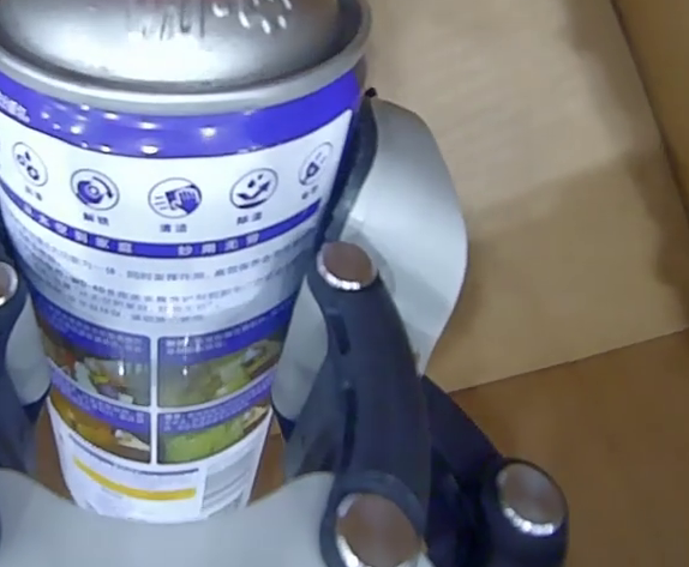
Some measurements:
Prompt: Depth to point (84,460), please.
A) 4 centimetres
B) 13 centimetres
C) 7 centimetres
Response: B

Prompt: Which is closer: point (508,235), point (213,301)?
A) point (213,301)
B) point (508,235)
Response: A

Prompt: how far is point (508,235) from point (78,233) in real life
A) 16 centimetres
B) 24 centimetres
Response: A

